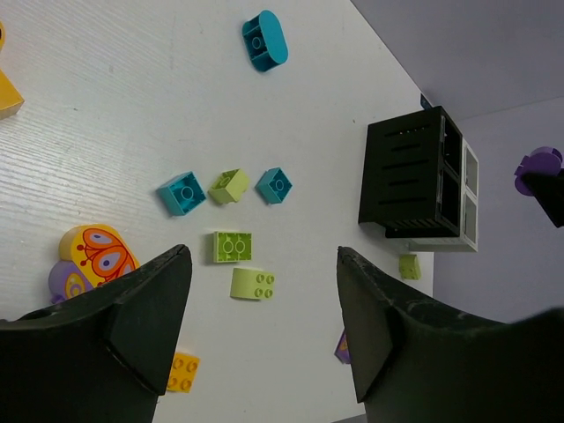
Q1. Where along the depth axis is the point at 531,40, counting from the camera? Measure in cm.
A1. 65 cm.

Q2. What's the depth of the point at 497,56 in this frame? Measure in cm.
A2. 70 cm.

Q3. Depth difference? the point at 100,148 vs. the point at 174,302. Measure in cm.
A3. 17 cm.

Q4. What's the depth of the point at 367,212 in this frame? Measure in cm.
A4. 58 cm.

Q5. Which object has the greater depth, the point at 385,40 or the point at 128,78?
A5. The point at 385,40.

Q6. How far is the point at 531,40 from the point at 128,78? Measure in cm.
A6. 73 cm.

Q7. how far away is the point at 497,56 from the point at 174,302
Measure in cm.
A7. 83 cm.

